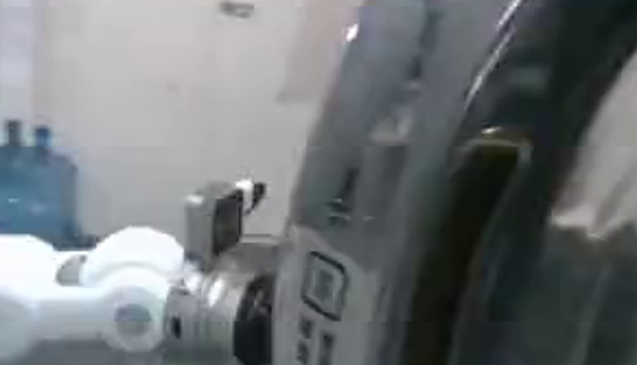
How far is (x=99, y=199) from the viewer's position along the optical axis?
309.9cm

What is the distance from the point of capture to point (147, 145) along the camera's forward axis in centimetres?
310.8

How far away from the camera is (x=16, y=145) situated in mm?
2643

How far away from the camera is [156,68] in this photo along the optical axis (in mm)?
3077

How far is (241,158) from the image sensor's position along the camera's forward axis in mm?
3185

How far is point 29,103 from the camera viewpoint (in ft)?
9.71

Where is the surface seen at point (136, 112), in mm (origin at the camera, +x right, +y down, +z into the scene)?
(-764, -288, 3083)

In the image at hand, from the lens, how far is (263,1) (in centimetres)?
313.2

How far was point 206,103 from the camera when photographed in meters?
3.13

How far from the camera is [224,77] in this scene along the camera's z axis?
10.284 feet
